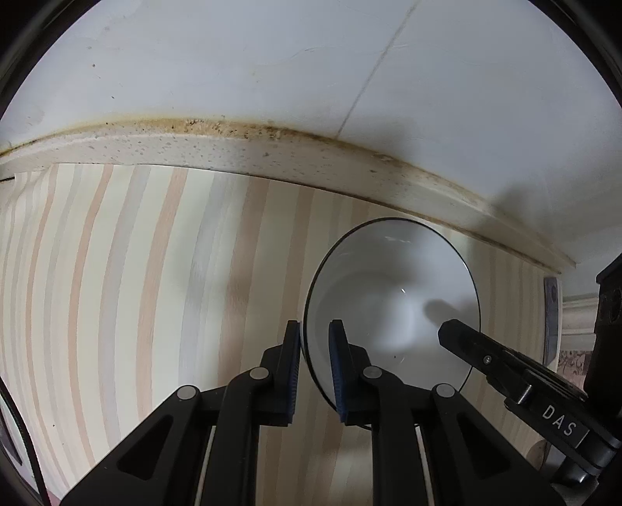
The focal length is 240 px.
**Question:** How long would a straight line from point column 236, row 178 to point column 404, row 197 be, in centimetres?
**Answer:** The distance of point column 236, row 178 from point column 404, row 197 is about 14.9 centimeters.

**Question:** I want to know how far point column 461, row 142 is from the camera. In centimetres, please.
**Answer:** The distance from the camera to point column 461, row 142 is 14.2 centimeters.

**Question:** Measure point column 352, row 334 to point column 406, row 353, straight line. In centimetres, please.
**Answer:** The straight-line distance between point column 352, row 334 and point column 406, row 353 is 4.3 centimeters.

